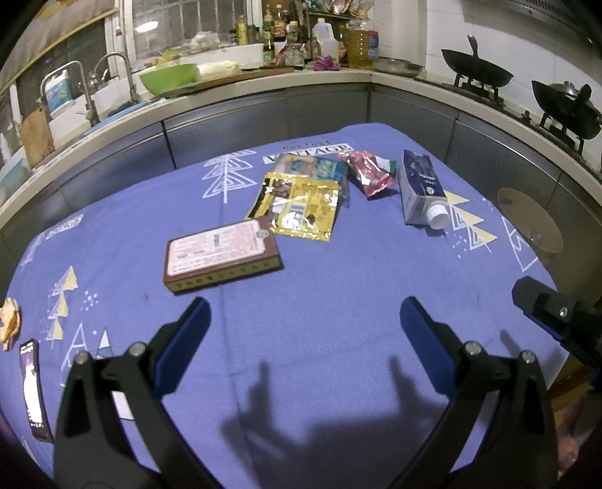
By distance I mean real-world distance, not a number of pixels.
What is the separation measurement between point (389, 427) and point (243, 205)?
30.3cm

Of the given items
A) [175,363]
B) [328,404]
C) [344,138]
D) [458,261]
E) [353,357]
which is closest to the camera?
[175,363]

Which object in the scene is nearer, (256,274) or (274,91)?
(256,274)

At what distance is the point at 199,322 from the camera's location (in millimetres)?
96

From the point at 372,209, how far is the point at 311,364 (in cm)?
20.4

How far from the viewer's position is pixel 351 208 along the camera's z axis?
295 millimetres

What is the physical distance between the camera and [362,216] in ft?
0.932

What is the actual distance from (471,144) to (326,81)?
51.1 cm

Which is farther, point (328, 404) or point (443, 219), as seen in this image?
point (443, 219)

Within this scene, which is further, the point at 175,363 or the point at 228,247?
the point at 228,247

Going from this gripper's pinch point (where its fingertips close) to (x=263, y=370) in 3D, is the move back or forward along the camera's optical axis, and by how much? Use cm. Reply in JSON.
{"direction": "forward", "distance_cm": 3.5}

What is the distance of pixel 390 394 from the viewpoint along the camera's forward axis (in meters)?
0.146

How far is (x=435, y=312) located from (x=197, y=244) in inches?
9.82

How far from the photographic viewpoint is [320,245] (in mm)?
254

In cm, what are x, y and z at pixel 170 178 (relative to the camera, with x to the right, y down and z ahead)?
(-26.3, -11.7, 38.8)

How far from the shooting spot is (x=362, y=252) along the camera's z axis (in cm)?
24.6

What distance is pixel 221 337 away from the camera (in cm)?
18.4

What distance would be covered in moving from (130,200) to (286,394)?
0.422 meters

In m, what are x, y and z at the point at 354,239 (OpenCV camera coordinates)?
(0.056, 0.001, 0.259)

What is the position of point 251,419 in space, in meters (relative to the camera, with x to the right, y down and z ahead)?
(-0.042, 0.141, 0.136)

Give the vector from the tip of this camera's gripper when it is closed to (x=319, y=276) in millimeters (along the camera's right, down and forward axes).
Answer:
(14, 3, 96)

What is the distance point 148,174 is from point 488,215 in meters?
0.783

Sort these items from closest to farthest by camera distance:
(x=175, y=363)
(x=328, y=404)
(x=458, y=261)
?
(x=175, y=363)
(x=328, y=404)
(x=458, y=261)

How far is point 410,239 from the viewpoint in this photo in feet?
0.836

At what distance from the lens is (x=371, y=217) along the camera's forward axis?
282mm

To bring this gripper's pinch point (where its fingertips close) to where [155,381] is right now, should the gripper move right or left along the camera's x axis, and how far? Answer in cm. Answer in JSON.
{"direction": "left", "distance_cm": 5.0}

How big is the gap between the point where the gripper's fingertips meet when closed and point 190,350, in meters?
0.070
